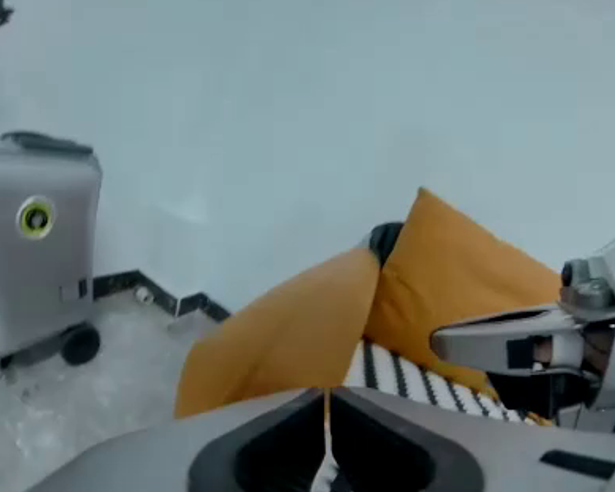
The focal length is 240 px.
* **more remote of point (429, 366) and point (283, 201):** point (283, 201)
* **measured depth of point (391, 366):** 45.2 cm
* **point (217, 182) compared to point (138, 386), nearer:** point (138, 386)
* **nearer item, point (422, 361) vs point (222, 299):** point (422, 361)
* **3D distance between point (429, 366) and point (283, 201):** 64.5 cm
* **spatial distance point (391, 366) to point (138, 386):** 67.7 cm
